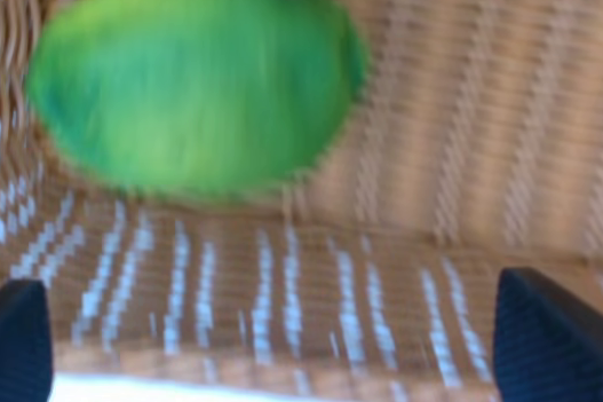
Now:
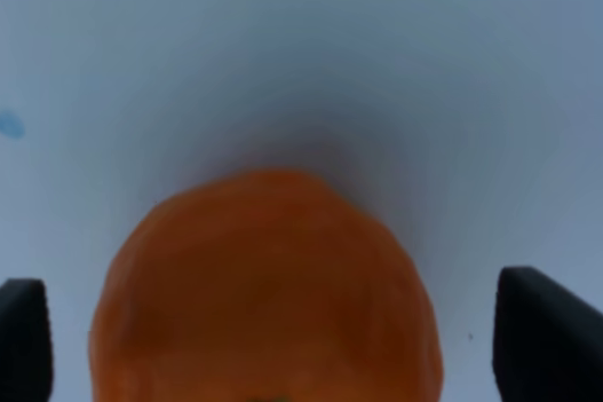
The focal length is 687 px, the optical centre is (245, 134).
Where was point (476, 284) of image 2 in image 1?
out of view
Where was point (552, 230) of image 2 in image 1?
out of view
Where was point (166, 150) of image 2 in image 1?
out of view
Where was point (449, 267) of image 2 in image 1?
out of view
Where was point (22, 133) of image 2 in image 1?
out of view
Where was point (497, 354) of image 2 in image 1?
on the gripper
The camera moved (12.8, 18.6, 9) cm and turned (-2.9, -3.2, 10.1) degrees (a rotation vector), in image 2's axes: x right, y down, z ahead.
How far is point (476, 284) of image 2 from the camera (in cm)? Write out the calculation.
Match in image 1: out of view, so can't triangulate
Estimated depth ≈ 18.2 cm
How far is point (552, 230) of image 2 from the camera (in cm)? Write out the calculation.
Match in image 1: out of view, so can't triangulate
Estimated depth ≈ 17.9 cm
